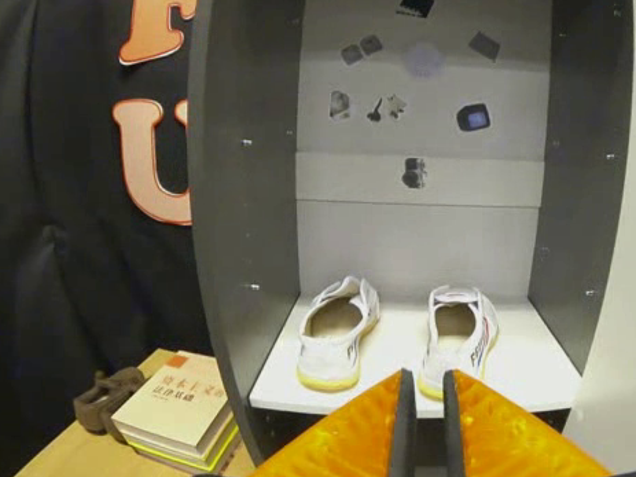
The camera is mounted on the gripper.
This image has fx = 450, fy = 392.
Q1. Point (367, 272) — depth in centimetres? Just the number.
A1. 64.4

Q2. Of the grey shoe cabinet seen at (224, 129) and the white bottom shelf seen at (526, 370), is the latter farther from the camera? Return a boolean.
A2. true

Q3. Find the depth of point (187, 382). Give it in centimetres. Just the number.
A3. 71.9

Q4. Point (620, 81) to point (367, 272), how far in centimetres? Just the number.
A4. 44.3

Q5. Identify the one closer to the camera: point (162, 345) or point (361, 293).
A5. point (361, 293)

